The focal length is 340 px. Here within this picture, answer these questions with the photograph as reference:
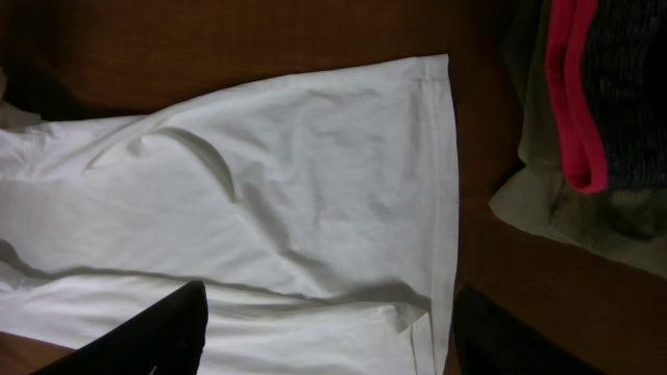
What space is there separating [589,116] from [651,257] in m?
0.113

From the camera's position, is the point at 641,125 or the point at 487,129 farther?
the point at 487,129

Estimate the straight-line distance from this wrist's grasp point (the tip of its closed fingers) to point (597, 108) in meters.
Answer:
0.229

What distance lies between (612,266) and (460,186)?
14.2 cm

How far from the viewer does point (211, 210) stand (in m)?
0.341

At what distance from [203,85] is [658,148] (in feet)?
1.190

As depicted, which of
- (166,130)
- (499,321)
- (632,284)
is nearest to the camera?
(499,321)

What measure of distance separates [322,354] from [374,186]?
171 millimetres

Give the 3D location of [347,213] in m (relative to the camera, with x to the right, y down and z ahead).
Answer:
(0.016, 0.025, 0.319)

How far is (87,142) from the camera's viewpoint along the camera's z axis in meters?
0.364

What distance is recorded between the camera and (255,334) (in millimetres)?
335

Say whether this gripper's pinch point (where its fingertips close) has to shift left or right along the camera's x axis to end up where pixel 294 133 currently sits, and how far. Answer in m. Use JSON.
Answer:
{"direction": "left", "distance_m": 0.034}

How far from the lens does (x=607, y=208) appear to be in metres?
0.251

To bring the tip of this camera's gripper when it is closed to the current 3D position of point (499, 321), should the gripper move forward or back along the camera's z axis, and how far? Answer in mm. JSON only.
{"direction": "back", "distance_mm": 23}

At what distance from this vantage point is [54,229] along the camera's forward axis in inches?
14.76

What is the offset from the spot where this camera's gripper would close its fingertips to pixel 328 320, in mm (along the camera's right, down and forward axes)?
(-1, 94, 229)

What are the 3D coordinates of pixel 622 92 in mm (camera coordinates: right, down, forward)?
(188, -60, 216)

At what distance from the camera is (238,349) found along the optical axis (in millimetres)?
340

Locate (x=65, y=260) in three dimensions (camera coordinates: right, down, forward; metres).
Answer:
(-0.295, 0.083, 0.372)

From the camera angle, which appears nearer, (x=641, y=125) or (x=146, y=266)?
(x=641, y=125)

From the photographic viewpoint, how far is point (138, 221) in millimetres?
355

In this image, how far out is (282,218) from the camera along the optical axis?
0.329 m

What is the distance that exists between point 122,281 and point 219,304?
112 mm

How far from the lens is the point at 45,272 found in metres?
0.377

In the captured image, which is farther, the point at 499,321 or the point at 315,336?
the point at 315,336

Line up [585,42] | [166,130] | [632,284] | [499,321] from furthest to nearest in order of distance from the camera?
1. [166,130]
2. [632,284]
3. [585,42]
4. [499,321]

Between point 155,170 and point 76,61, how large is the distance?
151 millimetres
